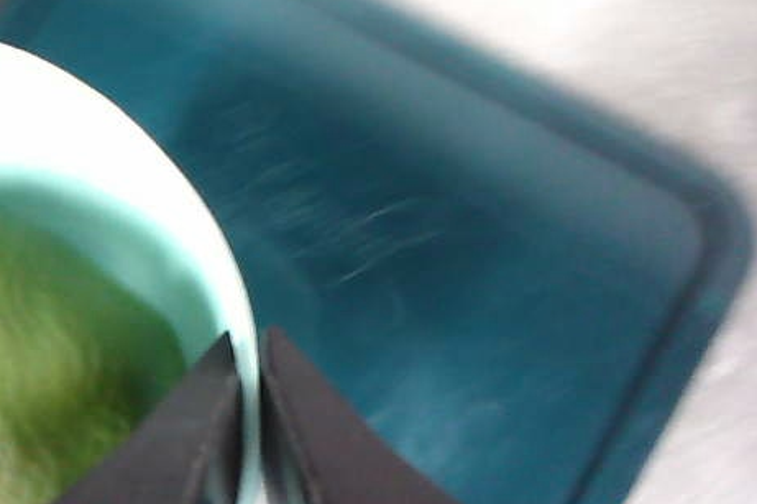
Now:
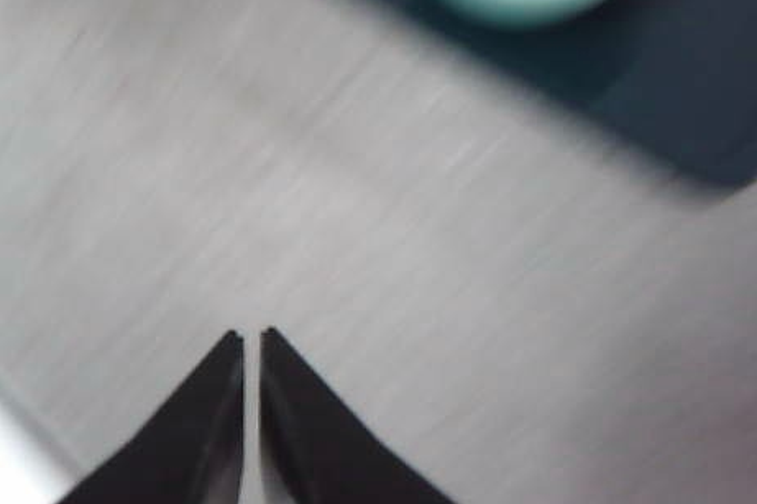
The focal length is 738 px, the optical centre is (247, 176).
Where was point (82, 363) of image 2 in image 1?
out of view
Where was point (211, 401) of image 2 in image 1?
on the gripper
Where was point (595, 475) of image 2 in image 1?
out of view
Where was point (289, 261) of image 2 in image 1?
out of view
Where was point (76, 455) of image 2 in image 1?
out of view
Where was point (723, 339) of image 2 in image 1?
out of view
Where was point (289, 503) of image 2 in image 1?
on the gripper
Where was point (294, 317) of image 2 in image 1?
out of view
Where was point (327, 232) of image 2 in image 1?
out of view
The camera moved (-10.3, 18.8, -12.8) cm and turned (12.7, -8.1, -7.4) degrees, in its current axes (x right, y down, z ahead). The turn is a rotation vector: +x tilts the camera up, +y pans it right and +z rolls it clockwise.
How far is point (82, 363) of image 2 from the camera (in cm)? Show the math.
In image 1: out of view, so can't triangulate
Depth by eye ≈ 33.9 cm
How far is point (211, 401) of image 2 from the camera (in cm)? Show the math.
In image 1: it moves with the camera, so can't triangulate
Depth by eye ≈ 9.6 cm
